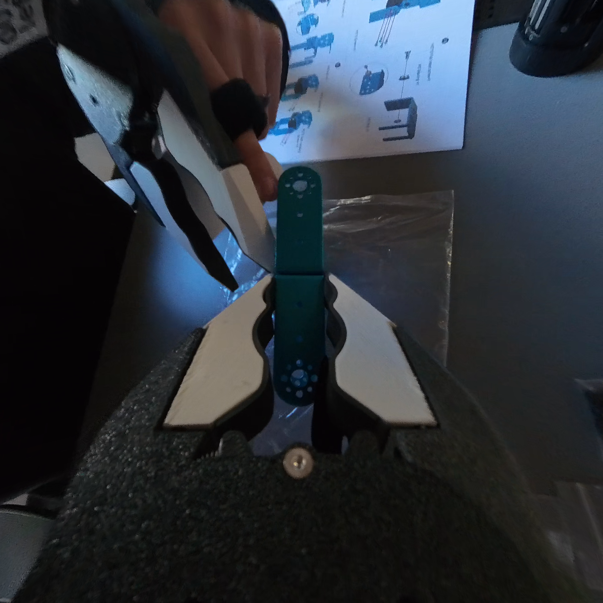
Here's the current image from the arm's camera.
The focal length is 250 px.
The depth of point (536, 255) minus the depth of point (464, 422) comes out to 0.093 m.
Measured point to point, point (225, 431) and point (516, 290) are 0.181 m apart.
The vector from point (464, 422) to point (536, 255) has a length of 0.152 m.
Looking at point (225, 431) and point (516, 290), the camera sits closer to point (225, 431).
From the look of it, point (574, 11) is 0.149 m from the camera.
The straight-line distance between point (459, 317) and point (574, 11) is 0.192 m.
Measured from the camera, point (592, 346) is 0.138 m away.
Measured from the camera, point (459, 317) is 0.161 m away.
